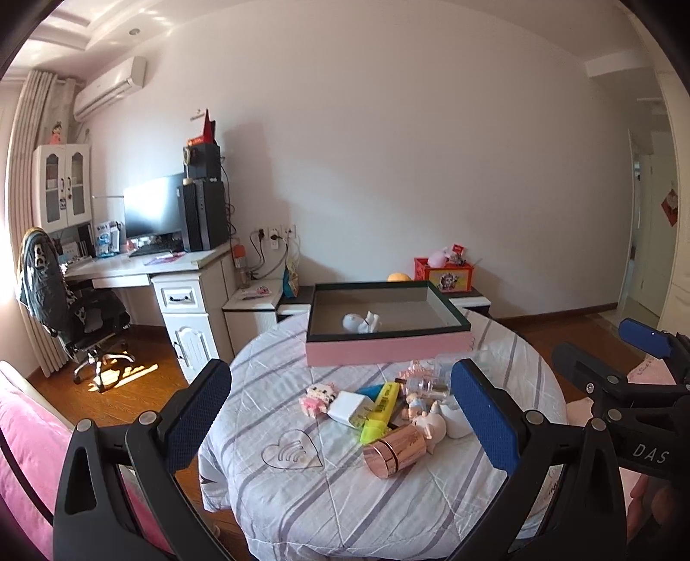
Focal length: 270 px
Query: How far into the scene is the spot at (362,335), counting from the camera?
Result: approx. 40.8 centimetres
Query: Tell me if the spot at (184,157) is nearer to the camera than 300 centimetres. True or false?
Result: true
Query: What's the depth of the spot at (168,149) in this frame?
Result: approx. 136.9 centimetres
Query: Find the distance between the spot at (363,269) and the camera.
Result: approx. 165.6 centimetres
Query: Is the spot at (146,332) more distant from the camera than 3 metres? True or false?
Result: false
